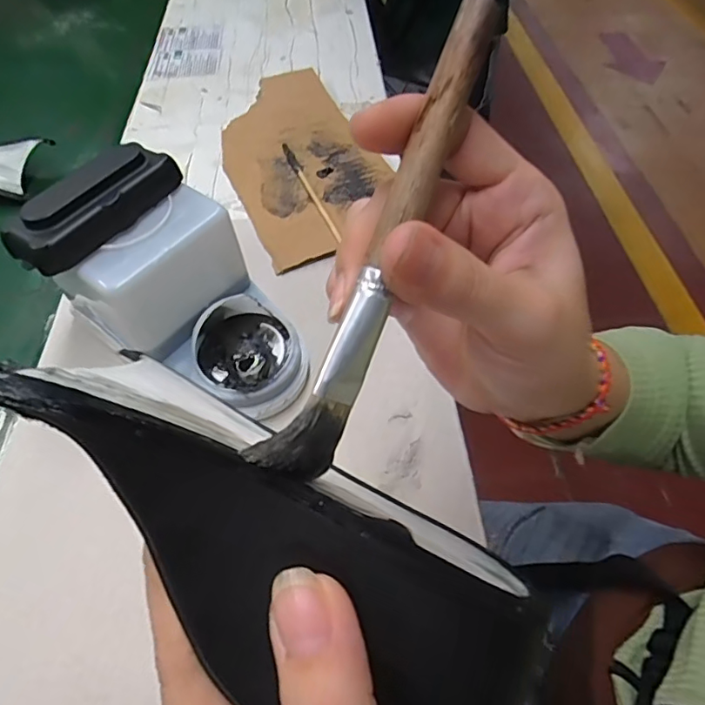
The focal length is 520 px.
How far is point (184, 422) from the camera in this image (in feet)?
0.444

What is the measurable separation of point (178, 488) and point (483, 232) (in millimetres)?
119

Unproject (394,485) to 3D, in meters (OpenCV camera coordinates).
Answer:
(0.027, 0.083, 0.341)

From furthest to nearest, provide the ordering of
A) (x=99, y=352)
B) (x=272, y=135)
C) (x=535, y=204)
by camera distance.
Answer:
(x=272, y=135) > (x=99, y=352) > (x=535, y=204)

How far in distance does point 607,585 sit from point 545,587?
2.05 inches

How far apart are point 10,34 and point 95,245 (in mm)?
655

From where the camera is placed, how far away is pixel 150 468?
0.402 feet

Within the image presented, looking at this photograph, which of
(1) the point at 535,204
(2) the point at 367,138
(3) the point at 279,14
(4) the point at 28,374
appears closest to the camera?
(4) the point at 28,374

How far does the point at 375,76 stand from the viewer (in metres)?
0.618

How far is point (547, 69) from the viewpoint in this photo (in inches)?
79.55

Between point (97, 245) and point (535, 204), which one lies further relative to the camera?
point (97, 245)

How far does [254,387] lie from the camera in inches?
13.52

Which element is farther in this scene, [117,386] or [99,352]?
[99,352]

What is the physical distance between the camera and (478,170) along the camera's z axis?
16.1 cm

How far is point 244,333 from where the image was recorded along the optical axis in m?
0.374

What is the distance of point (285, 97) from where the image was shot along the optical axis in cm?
56.5

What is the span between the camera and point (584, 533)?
46.0 centimetres

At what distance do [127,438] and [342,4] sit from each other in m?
0.807

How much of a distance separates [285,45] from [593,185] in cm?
143.7

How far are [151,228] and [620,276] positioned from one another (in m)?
1.518

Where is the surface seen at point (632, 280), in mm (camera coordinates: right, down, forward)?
(831, -217, 1513)

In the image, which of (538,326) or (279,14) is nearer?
(538,326)

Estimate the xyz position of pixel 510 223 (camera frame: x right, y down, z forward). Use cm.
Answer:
(5.2, -4.3, 16.6)
